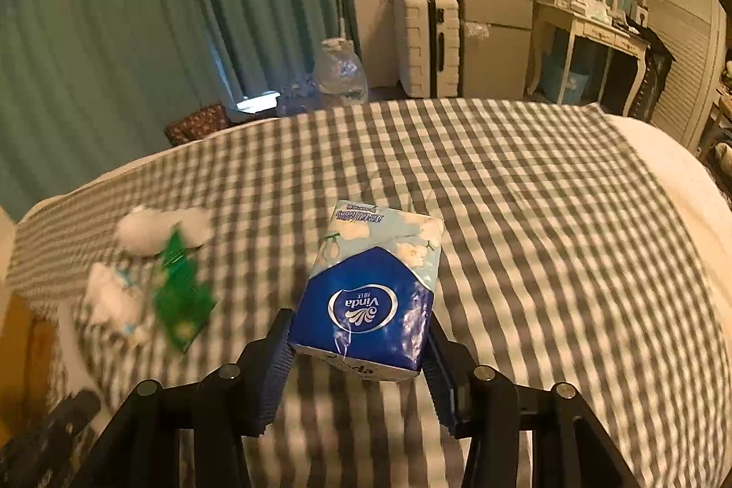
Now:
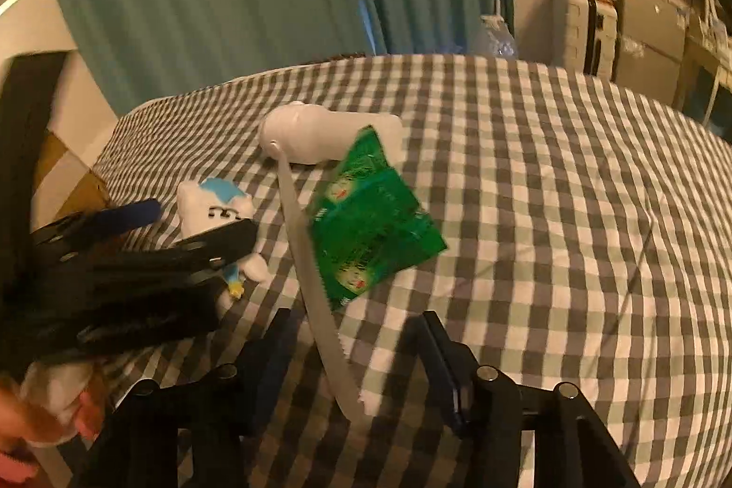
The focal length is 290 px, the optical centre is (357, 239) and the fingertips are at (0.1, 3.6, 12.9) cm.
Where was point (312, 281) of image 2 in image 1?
[167, 339]
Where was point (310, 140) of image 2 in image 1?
[148, 239]
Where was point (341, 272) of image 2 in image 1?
[176, 329]
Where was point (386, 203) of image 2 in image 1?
[182, 285]
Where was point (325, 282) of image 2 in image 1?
[171, 338]
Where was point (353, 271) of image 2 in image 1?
[182, 330]
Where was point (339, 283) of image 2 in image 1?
[176, 337]
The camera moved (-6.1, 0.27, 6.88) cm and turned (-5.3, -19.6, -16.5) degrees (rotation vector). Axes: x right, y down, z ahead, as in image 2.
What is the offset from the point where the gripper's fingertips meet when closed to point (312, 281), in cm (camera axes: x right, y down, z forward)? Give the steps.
Match in image 1: (167, 339)
Lens distortion: too large to triangulate
Depth ≈ 13.8 cm
Right of the camera = (x − centre x) × depth / focal length = (312 − 357) × 13.8 / 290 = -2.1 cm
Down from the camera = (y − centre y) × depth / focal length = (281 − 239) × 13.8 / 290 = 2.0 cm
From the fingertips = (right, down, depth) − fingertips = (-2.1, 2.0, 13.8) − (0.1, 3.6, 12.9) = (-2.2, -1.6, 0.9) cm
Between the fingers? maybe
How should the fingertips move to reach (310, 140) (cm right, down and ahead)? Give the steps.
Match in image 1: (148, 239)
Lens distortion: too large to triangulate
Depth ≈ 17.7 cm
Right of the camera ≈ -3.0 cm
Down from the camera ≈ -6.4 cm
From the fingertips = (right, down, depth) − fingertips = (-3.0, -6.4, 17.7) − (0.1, 3.6, 12.9) = (-3.1, -10.0, 4.8) cm
Between the fingers? no
